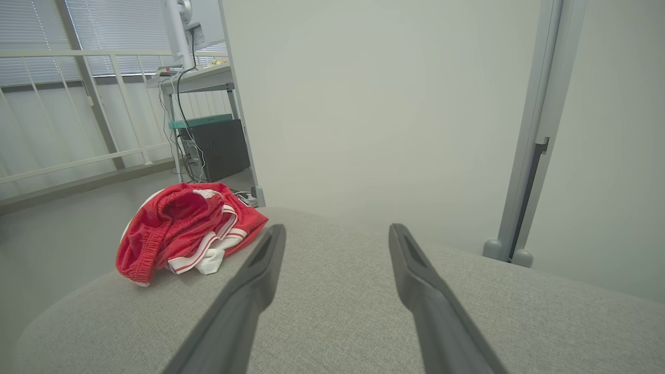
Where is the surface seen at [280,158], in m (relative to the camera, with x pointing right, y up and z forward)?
(-0.212, 0.205, 1.046)

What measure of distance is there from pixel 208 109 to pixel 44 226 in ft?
5.441

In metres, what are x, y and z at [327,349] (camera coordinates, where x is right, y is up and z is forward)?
(-0.005, -0.142, 0.257)

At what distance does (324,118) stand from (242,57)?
1.429 feet

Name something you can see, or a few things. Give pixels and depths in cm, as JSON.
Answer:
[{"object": "garment", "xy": [182, 229], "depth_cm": 39.0}]

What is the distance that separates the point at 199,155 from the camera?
2051 millimetres

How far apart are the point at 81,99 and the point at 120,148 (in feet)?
1.734

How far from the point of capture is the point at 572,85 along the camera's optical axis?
450mm

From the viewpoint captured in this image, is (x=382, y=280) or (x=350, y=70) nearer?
(x=382, y=280)

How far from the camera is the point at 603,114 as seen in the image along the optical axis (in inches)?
17.21

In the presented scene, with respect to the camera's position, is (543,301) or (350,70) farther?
(350,70)

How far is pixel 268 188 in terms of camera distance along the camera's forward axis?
46.31 inches

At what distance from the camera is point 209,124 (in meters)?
2.076

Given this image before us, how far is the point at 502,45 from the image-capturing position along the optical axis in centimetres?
50.2

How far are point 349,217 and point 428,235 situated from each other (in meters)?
0.280

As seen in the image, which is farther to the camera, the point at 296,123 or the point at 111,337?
the point at 296,123

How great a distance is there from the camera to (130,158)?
2439 millimetres

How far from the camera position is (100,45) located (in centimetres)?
181.3
